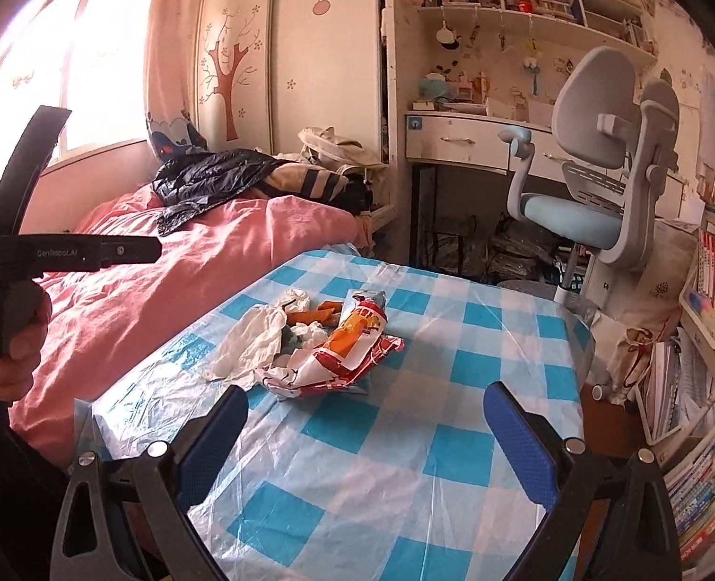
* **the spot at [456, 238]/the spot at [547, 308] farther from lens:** The spot at [456, 238]
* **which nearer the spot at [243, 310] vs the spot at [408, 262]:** The spot at [243, 310]
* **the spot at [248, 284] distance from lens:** 482 millimetres
